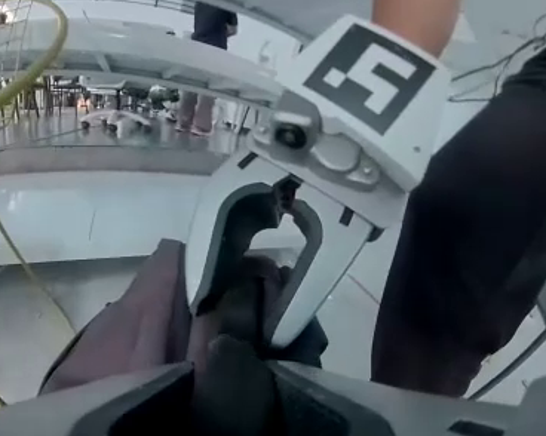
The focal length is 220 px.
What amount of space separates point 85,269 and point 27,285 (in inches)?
7.22

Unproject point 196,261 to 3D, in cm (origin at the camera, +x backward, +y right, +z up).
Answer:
(-13.0, -4.7, -2.6)

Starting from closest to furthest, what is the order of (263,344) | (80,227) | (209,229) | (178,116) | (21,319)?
1. (263,344)
2. (209,229)
3. (21,319)
4. (80,227)
5. (178,116)

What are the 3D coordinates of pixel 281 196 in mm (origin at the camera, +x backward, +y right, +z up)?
(-147, 5, 14)

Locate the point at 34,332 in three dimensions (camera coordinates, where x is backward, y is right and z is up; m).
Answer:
(-0.291, -0.544, -0.251)

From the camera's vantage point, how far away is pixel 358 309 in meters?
0.907

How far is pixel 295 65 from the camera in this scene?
11.8 centimetres

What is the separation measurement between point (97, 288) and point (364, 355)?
886mm

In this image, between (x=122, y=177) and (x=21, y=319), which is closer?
(x=21, y=319)

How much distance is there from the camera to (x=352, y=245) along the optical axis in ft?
0.412

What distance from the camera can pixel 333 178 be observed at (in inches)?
5.02

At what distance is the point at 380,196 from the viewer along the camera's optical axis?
0.127m

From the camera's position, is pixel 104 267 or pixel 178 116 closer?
pixel 104 267

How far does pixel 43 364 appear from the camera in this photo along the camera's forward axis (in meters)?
0.249

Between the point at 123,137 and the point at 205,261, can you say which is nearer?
the point at 205,261

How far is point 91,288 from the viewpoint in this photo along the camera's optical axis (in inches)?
18.46

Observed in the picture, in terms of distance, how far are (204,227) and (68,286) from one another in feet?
2.043

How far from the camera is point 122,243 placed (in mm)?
501

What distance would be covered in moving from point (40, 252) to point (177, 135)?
1.357 metres

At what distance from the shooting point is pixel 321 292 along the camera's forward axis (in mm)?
118

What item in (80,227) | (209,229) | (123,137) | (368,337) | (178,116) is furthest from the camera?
(178,116)

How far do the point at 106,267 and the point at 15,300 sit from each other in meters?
0.286

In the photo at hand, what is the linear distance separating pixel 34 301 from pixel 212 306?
0.633 m
